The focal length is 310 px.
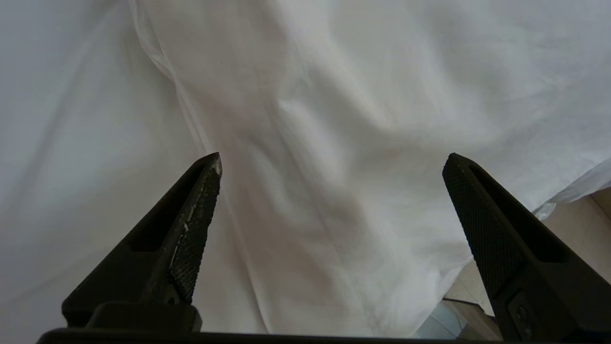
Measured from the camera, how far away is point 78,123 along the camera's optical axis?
0.452 feet

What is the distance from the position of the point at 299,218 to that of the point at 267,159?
2.9 centimetres

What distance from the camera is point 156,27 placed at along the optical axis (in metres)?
0.13

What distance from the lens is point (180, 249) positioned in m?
0.08

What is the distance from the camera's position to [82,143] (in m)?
0.14

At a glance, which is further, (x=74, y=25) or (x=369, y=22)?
(x=74, y=25)

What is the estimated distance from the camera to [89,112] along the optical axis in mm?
141

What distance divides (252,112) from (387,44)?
0.06 meters

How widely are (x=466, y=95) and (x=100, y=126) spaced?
174mm

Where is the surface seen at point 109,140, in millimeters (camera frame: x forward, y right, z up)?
(141, -90, 16)

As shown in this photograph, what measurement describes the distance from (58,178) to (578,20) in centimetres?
25.8

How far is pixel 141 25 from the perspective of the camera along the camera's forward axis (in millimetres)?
137

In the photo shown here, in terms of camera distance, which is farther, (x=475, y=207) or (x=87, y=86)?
(x=87, y=86)

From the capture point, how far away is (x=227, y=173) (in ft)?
0.45

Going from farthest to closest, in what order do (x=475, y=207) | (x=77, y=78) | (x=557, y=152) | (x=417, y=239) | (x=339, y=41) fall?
1. (x=557, y=152)
2. (x=417, y=239)
3. (x=77, y=78)
4. (x=339, y=41)
5. (x=475, y=207)

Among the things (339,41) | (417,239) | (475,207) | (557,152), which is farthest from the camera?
(557,152)

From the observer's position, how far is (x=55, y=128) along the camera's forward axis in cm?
13.4

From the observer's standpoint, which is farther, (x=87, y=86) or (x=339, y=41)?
(x=87, y=86)

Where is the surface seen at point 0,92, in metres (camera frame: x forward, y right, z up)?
(0.131, -0.131, 0.035)

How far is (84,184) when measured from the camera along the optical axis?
5.18 inches

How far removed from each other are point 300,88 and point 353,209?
0.06 metres

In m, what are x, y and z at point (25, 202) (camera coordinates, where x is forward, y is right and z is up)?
(0.122, -0.112, -0.011)

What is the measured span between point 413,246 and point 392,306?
0.04m
